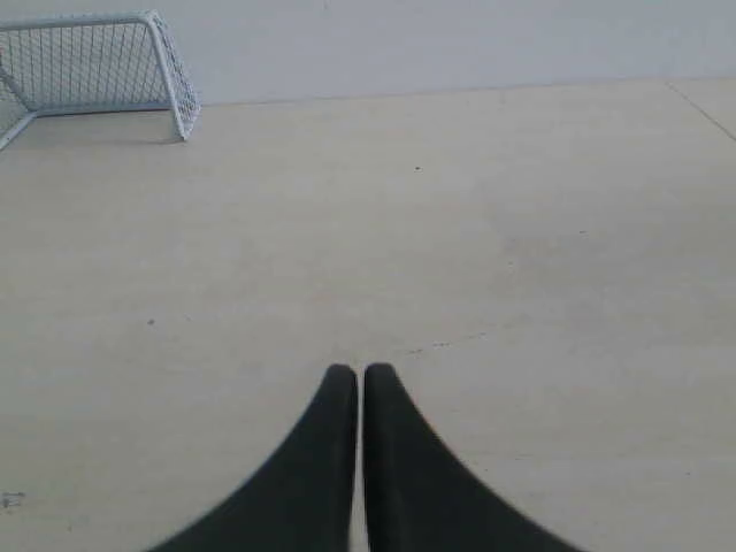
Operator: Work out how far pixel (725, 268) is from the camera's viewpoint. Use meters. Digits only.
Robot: 0.393
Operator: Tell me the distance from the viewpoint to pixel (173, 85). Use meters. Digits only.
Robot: 0.562
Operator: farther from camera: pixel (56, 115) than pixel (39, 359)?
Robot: Yep.
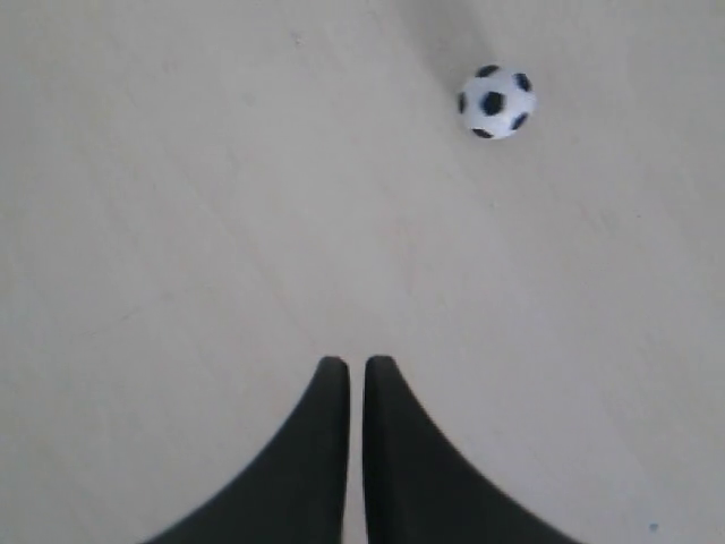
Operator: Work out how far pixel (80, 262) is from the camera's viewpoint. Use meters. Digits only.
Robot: 0.303
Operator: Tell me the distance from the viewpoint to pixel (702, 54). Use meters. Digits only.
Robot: 0.284
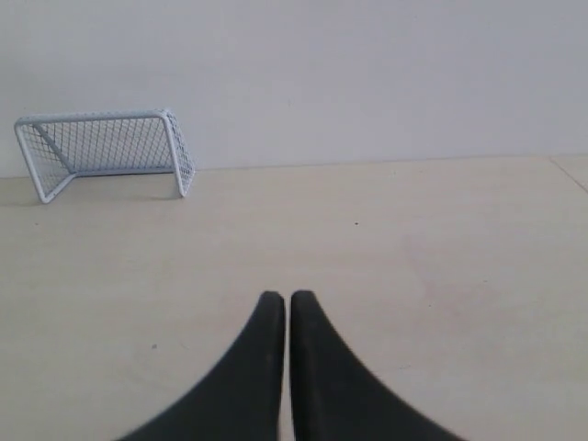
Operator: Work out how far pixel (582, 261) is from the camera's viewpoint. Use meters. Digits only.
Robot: 0.467
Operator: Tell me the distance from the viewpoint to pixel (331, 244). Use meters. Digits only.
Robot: 0.515
